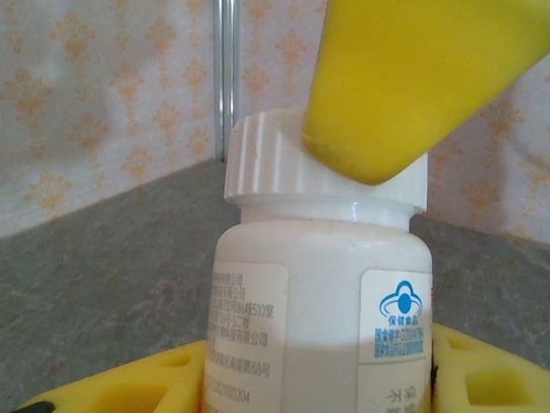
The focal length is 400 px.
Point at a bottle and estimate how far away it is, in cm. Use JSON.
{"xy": [319, 354], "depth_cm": 6.2}
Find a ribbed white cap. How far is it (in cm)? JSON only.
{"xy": [269, 164], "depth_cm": 7.0}
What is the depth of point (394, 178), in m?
0.071
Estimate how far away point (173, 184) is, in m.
0.654
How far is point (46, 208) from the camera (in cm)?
51.4
